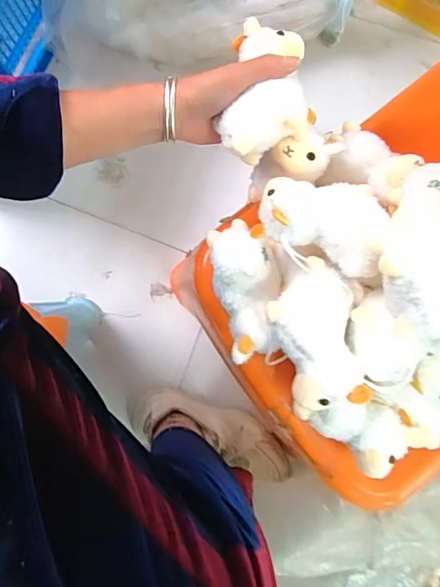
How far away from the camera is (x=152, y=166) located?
81.9cm

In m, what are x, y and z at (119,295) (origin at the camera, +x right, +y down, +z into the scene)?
(-0.188, -0.015, 0.818)

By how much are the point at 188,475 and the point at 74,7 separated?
751 millimetres

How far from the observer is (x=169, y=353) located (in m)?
0.824

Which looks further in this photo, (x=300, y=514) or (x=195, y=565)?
(x=300, y=514)

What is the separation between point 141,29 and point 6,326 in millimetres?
622

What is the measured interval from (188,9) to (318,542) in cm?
79.6

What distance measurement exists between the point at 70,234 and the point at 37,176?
44.5 cm

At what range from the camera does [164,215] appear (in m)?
0.828

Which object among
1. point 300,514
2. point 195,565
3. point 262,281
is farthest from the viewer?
point 300,514

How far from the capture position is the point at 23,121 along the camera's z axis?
0.342 m

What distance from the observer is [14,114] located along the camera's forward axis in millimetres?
338

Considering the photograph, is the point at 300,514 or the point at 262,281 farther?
the point at 300,514

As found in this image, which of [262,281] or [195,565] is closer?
[195,565]

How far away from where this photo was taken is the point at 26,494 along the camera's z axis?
0.349 meters

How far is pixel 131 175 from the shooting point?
2.693 feet

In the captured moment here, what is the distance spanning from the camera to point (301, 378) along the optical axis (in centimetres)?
41.7

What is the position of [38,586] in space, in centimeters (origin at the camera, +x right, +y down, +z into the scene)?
(-12.9, 18.7, 35.9)

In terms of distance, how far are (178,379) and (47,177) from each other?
19.82 inches

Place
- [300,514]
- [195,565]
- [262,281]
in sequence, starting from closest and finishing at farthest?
[195,565] < [262,281] < [300,514]

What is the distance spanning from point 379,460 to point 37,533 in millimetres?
288

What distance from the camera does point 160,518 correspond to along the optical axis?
35.9cm

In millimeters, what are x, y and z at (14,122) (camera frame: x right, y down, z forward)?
(-178, -149, 341)
